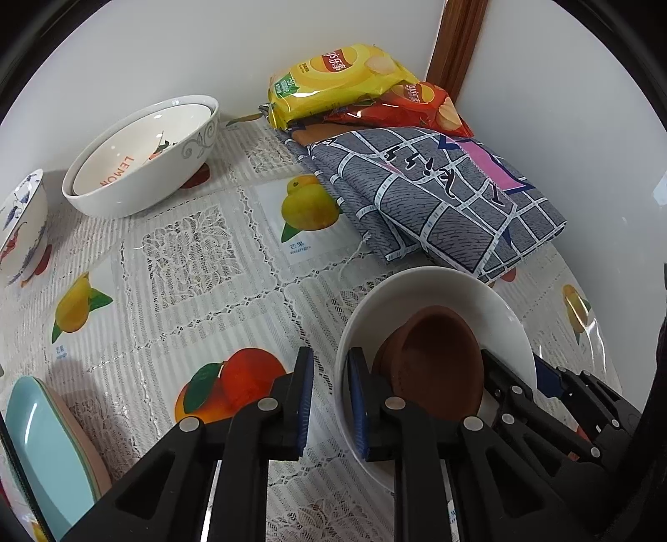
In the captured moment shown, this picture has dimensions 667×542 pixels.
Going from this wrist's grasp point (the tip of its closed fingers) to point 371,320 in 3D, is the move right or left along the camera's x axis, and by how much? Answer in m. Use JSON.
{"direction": "right", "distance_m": 0.022}

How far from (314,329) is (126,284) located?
16.5 centimetres

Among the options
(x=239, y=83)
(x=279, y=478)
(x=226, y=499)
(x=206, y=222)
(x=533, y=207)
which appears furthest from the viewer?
(x=239, y=83)

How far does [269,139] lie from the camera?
0.276 meters

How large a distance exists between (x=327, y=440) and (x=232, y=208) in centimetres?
20.0

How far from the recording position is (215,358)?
0.505ft

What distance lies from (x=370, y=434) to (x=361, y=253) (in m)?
0.156

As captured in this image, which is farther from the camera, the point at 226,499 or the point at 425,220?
the point at 425,220

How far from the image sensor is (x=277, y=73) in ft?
0.835

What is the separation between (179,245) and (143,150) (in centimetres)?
19.1

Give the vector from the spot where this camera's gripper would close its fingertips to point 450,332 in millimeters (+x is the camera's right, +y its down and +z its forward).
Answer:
(68, -11, 1)

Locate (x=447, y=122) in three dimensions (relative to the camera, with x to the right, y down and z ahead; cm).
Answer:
(15.7, -22.2, 26.1)

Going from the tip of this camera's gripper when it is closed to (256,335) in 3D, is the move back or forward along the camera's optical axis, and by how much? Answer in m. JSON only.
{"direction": "forward", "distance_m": 0.034}

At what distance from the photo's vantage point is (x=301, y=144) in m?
0.259

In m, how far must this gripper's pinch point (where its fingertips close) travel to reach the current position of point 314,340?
0.039

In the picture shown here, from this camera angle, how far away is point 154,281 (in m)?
0.173

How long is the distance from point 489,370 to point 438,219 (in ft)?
0.329

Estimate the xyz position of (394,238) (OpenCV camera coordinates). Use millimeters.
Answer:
(49, -39, 185)

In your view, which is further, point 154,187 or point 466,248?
point 154,187

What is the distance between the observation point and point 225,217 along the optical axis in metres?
0.205

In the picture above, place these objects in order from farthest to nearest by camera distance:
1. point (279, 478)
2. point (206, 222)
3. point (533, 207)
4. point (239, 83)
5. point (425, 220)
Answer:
point (239, 83), point (533, 207), point (206, 222), point (425, 220), point (279, 478)

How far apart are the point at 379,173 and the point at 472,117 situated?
1.389ft

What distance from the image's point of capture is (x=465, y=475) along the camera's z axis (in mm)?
48

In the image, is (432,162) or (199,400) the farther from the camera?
(432,162)

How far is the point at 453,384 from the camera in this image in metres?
0.128

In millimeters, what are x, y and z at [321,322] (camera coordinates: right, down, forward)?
(-6, 22, 174)

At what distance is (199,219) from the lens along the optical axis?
0.200m
